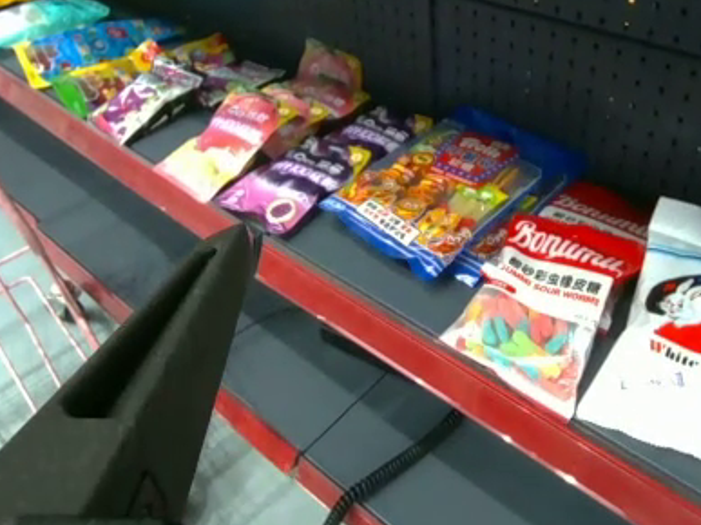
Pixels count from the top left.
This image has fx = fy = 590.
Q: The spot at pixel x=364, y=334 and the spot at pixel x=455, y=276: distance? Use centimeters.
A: 10.2
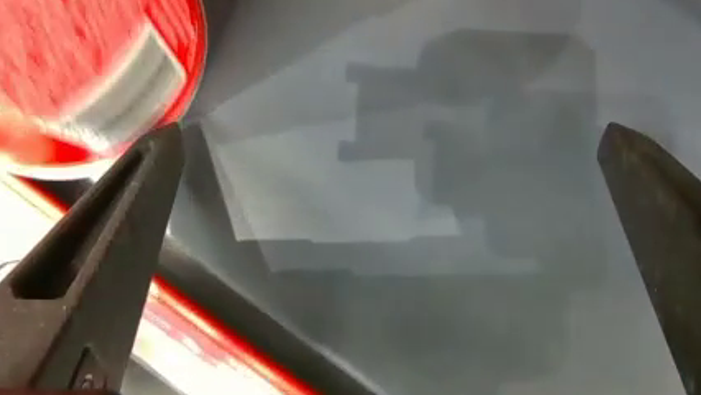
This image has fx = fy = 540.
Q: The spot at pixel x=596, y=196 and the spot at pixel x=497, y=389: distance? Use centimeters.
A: 5.7
